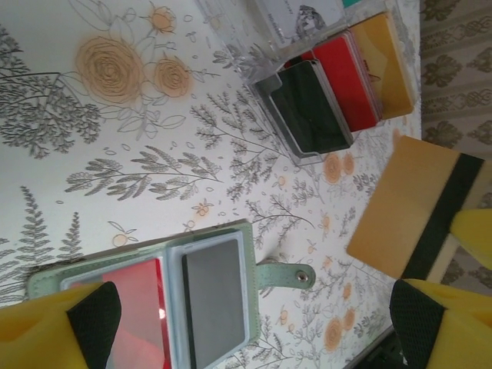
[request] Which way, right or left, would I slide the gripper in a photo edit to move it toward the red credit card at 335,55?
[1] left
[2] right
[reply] 2
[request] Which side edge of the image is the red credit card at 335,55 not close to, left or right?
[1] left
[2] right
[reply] 1
